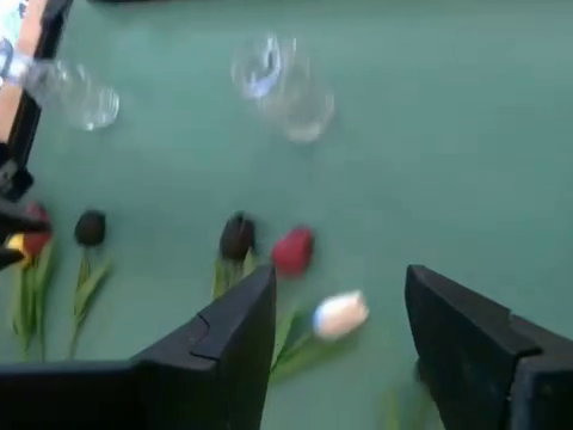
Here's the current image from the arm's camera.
Q: Is the surface at (100,280) or the white tulip at pixel (340,313) the nearer one?
A: white tulip at pixel (340,313)
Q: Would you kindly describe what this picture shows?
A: The picture shows a dark gripper above a green surface on which tulips in several colours and transparent glass vessels are placed, with another dark mechanical part at the left edge.
Q: Could you work out the distance between the surface at (336,271) and the surface at (68,44) in inches?
A: 22.5
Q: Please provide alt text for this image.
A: Tulips and clear glass vessels lie on a green surface beyond the dark fingers of a gripper.
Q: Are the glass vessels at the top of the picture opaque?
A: No, they are transparent.
Q: Taking depth into account, what's the distance between the surface at (355,271) and the white tulip at pixel (340,313) in inches?
A: 1.8
